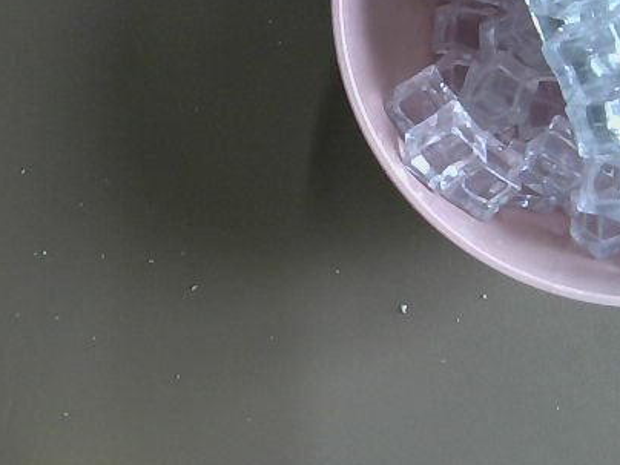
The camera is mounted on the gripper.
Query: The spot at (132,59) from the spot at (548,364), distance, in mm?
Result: I'd say 243 millimeters.
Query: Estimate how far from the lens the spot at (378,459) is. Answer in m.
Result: It's roughly 0.347 meters from the lens.
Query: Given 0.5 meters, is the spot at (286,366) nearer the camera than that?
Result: Yes
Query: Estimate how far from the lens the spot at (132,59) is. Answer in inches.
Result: I'd say 13.0 inches.
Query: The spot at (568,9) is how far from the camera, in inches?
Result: Its depth is about 9.1 inches.
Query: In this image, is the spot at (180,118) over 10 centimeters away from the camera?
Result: Yes
